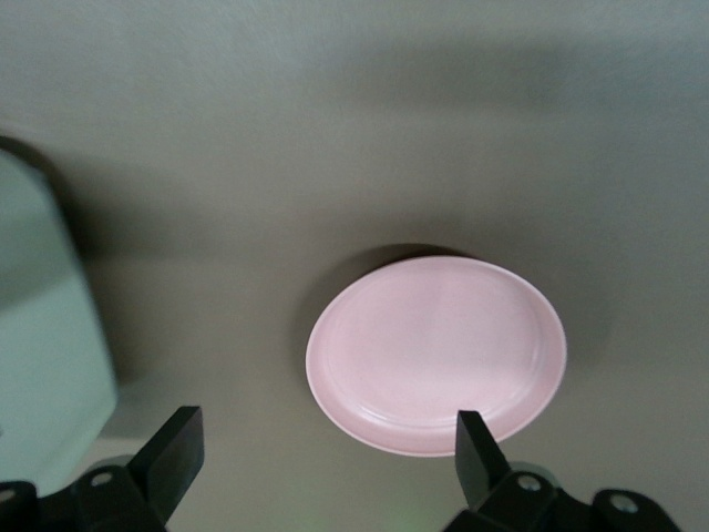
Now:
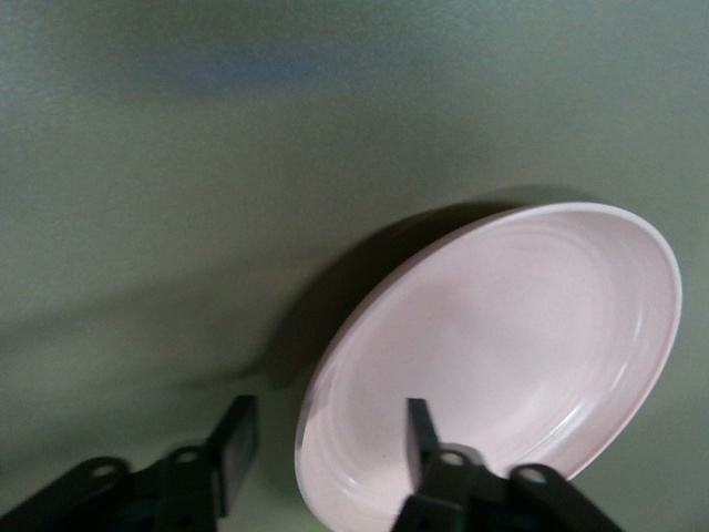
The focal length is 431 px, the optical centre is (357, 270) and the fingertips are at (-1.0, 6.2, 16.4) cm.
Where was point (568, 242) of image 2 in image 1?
[502, 292]
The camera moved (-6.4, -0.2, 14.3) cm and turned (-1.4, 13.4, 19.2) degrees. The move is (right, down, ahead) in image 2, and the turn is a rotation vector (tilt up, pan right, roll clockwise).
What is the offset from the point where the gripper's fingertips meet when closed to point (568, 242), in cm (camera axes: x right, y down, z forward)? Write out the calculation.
In image 1: (502, 292)
Lens distortion: small
Corrected for the turn = (502, 292) rotated by (1.4, -13.4, -19.2) degrees = (395, 251)
Parallax in x = 395 - 568 = -173 px
Pixels from centre = 395 - 357 = 38 px
Depth = (focal length · move right - pixels from centre · move ahead) / parallax = (431 · (-6.4) - 38 · 14.3) / (-173) = (-2758.4 - 543.4) / (-173) = -3301.8 / (-173) = 19.1 cm
Right of the camera = (x - centre x) · depth / focal length = (568 - 357) · 19.1 / 431 = 9.4 cm
Down from the camera = (y - centre y) · depth / focal length = (242 - 270) · 19.1 / 431 = -1.2 cm
Offset = (right, down, depth) - fingertips = (9.4, -1.2, 19.1) - (-1.0, 6.2, 16.4) = (10.4, -7.4, 2.7) cm
Between the fingers? no
